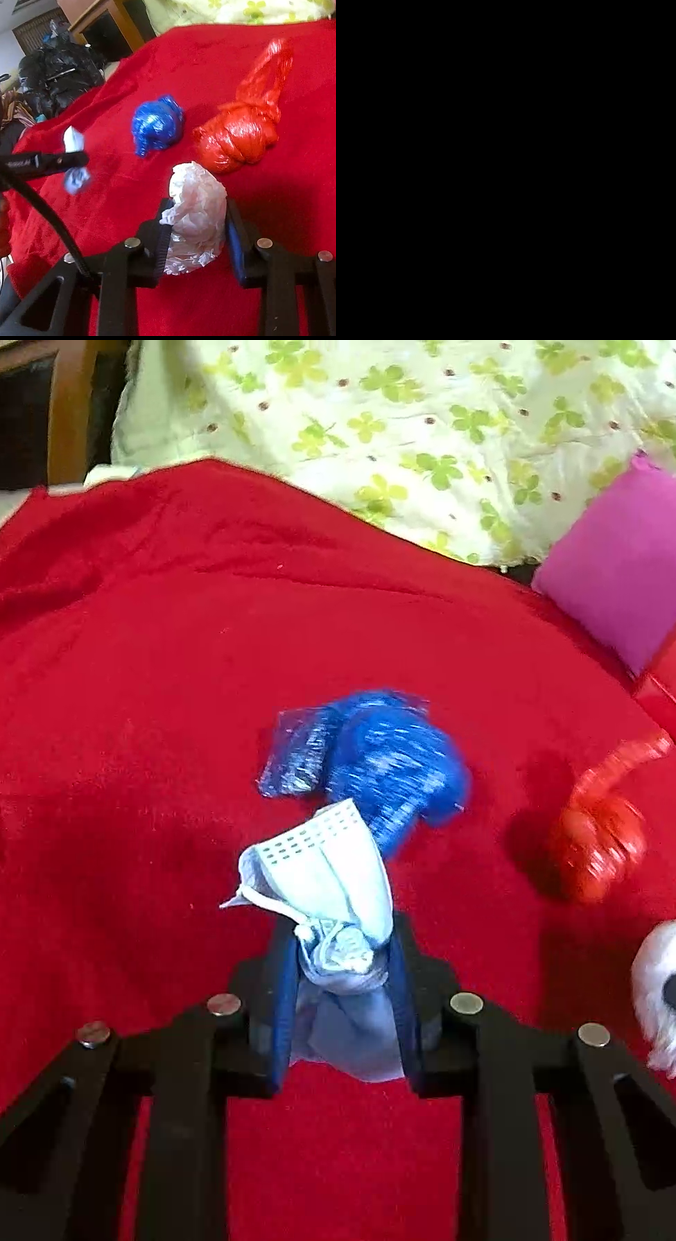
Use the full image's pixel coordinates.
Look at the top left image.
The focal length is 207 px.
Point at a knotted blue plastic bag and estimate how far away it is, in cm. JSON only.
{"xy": [156, 124], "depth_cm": 23.7}
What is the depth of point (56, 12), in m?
2.922
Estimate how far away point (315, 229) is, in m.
0.111
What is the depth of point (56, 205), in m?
0.297
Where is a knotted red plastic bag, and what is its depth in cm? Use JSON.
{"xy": [242, 128], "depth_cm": 15.0}
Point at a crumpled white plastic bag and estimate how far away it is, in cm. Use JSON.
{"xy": [195, 211], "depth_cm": 9.8}
